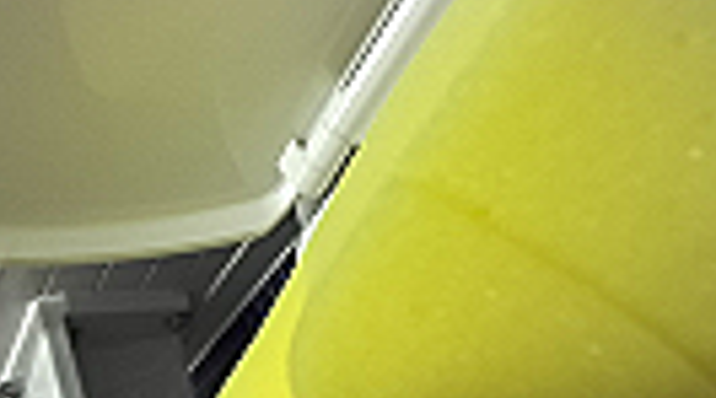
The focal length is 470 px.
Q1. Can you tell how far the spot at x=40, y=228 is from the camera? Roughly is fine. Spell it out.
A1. nine inches

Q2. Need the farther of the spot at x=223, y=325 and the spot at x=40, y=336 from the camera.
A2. the spot at x=223, y=325

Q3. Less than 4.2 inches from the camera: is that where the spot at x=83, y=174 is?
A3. no

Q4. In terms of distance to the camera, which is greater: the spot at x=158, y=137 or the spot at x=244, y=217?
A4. the spot at x=244, y=217

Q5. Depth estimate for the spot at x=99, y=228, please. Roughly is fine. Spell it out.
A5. nine inches

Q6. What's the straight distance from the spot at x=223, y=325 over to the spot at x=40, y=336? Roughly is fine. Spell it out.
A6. eighteen inches

